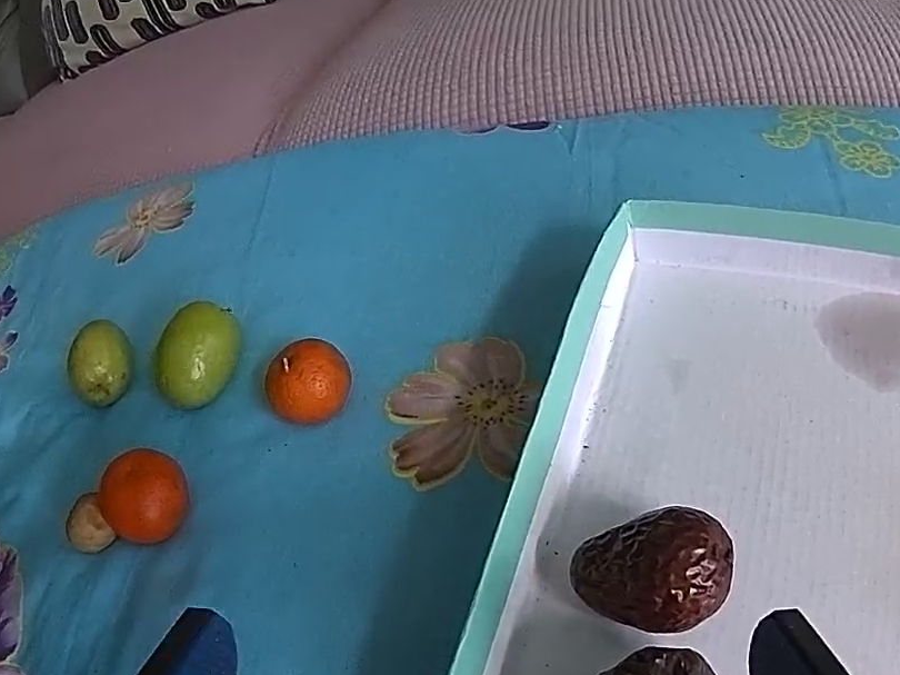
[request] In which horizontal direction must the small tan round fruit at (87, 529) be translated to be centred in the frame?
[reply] right
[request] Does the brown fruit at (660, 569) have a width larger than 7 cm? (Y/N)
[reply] N.
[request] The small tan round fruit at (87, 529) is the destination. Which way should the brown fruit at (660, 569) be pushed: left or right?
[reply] left
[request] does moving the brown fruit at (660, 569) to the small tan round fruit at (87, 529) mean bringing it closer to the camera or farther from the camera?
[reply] farther
